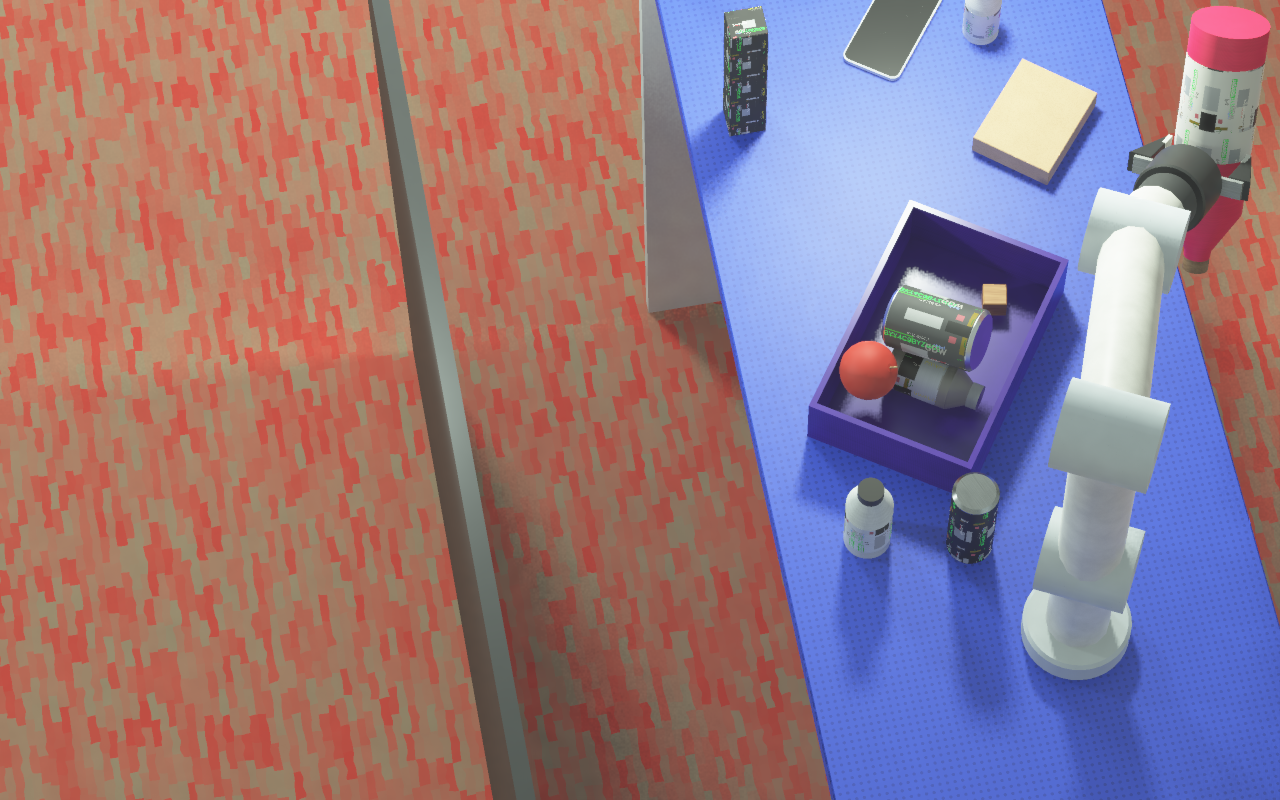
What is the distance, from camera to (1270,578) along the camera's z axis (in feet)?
18.271

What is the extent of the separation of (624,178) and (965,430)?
4.331 feet

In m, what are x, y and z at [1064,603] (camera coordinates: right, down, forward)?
(0.465, 0.223, 4.431)

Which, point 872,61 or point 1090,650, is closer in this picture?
point 1090,650

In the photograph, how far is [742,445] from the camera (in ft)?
18.625

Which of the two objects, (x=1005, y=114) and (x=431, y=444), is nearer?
(x=1005, y=114)

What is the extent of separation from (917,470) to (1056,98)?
530 mm

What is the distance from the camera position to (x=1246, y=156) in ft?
14.939

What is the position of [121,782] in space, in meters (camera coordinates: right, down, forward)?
(-0.699, 0.516, 5.448)

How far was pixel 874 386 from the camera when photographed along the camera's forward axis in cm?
461.2

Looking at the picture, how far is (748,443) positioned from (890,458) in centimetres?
104.9

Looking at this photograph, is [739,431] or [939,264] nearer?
[939,264]

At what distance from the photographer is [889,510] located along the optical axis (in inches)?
178.57

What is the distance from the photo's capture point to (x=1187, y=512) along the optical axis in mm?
4629

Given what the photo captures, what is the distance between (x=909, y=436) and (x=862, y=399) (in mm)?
72

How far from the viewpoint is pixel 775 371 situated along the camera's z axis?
15.494ft

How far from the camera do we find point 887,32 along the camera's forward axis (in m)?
4.933
